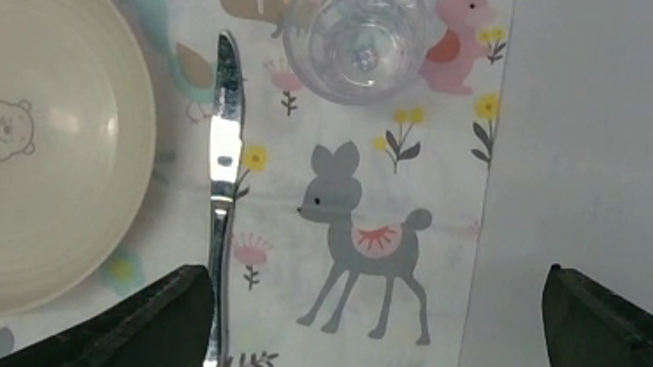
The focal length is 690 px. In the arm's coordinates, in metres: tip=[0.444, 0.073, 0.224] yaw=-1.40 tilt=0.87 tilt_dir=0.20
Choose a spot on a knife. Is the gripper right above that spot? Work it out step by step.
Knife: pixel (225, 136)
Spot straight below the gripper: (397, 229)
Gap right in the picture ≈ -0.091 m
Gap up in the picture ≈ 0.050 m
Picture right, in the arm's axes = (cos(yaw), sin(yaw)) = (cos(-1.40), sin(-1.40)) = (0.170, -0.985)
Picture up, in the arm's axes = (-sin(yaw), cos(yaw)) = (0.985, 0.170)
Move = gap right * picture right + gap up * picture up = -0.091 * (0.170, -0.985) + 0.050 * (0.985, 0.170) = (0.034, 0.098) m
Goal = tip + move = (0.444, 0.073) + (0.034, 0.098) = (0.478, 0.171) m
Length of the move = sqrt(0.034^2 + 0.098^2) = 0.104 m
Lined up (within 0.02 m)? 0.104 >= 0.02, so no
